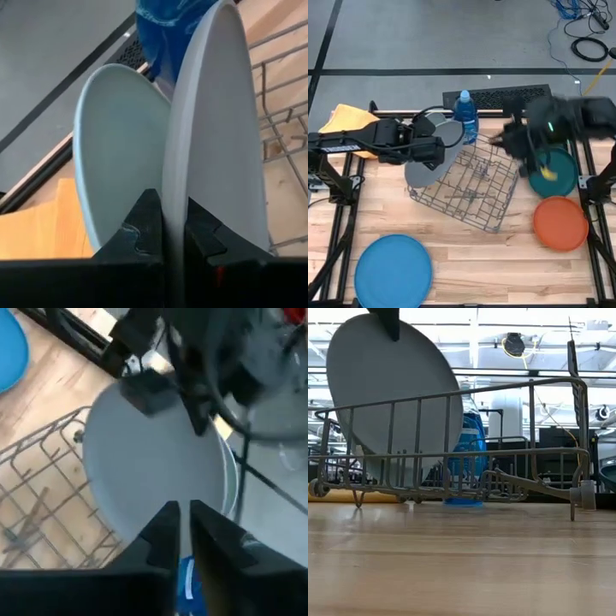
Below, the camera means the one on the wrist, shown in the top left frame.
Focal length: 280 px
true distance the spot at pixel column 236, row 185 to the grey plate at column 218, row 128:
42 millimetres
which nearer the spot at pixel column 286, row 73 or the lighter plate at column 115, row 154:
the lighter plate at column 115, row 154
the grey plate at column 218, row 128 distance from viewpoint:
164 millimetres
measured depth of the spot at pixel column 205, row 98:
152 millimetres
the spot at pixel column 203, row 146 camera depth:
146 millimetres
